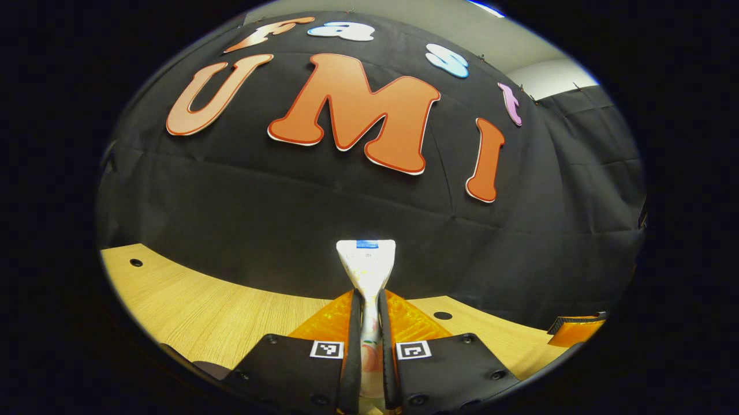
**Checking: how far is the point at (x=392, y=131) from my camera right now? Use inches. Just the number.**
15.2

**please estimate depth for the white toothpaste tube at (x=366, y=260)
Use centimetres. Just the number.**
13.0

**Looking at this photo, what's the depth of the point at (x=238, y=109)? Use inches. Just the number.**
10.9

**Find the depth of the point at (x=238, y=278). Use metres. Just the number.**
0.360

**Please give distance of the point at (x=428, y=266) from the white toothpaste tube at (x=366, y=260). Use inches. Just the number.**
17.1

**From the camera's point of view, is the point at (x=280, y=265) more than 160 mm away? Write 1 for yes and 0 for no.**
1

